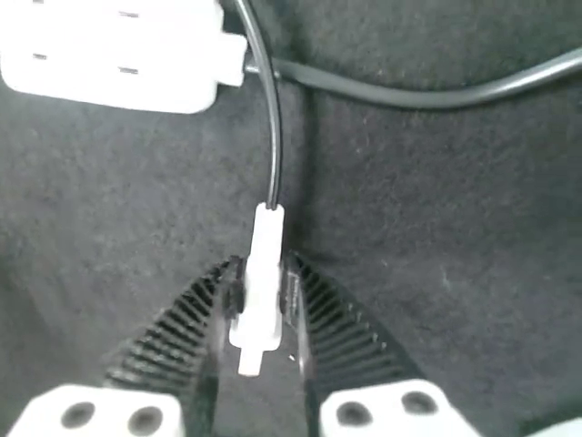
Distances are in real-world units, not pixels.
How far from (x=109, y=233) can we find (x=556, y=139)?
0.434 feet

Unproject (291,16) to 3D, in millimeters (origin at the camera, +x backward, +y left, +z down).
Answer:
(-105, -1, -49)

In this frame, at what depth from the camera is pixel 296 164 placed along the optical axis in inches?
4.66

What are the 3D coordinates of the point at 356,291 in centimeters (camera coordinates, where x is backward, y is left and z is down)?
(-13.0, -2.2, 2.5)

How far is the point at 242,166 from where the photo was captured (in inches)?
4.76

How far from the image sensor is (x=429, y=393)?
0.08 metres

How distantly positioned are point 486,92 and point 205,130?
0.247 feet

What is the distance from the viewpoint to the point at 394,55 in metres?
0.10

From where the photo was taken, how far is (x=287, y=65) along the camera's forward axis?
108 millimetres

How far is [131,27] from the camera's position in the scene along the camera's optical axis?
9.6cm

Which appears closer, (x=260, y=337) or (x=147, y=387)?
(x=147, y=387)

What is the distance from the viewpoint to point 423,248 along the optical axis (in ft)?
0.40

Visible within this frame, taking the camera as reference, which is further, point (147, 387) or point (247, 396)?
point (247, 396)

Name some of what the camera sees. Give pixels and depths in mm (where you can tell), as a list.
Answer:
- thicker black cable [436,97]
- white outlet block [118,51]: 98 mm
- small white two-prong plug [258,319]: 119 mm

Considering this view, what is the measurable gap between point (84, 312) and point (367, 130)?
116 mm

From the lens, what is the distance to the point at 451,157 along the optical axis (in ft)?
0.36

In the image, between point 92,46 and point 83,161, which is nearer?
point 92,46
